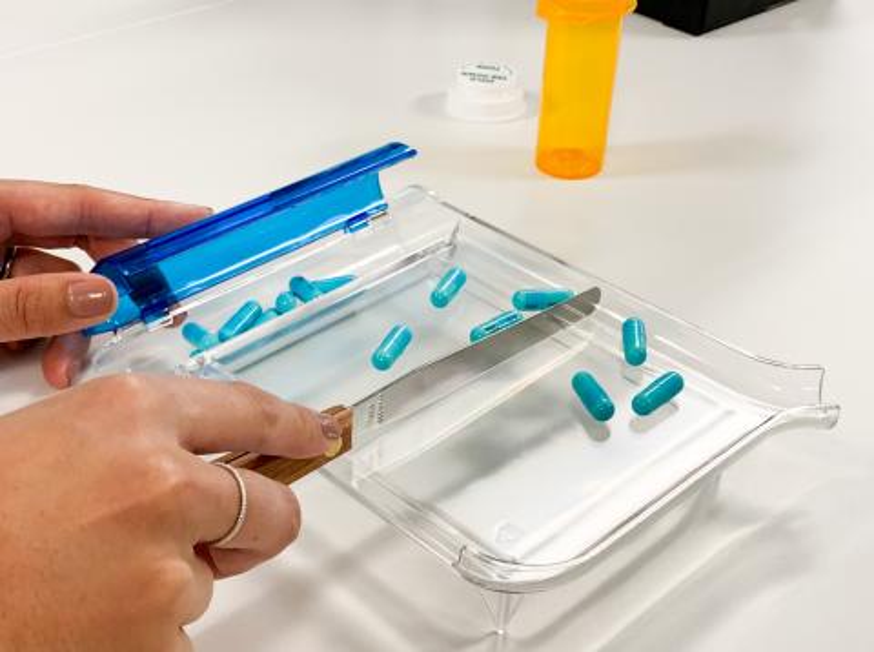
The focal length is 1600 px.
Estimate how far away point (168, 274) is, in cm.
49.3
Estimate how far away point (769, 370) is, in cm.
47.6
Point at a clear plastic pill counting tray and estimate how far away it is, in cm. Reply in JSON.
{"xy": [476, 434], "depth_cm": 46.4}
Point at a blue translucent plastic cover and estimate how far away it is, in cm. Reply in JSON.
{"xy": [243, 237], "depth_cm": 50.8}
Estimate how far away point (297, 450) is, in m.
0.398
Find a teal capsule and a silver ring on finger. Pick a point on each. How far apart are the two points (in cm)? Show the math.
Teal capsule: pixel (541, 297), depth ≈ 51.0 cm
Silver ring on finger: pixel (241, 509), depth ≈ 37.8 cm
Difference across the image ≈ 9.5 cm
Depth difference = 51.0 − 37.8 = 13.2 cm
Straight-line distance = √(difference across the image² + depth difference²) = √(9.5² + 13.2²) = 16.3 cm
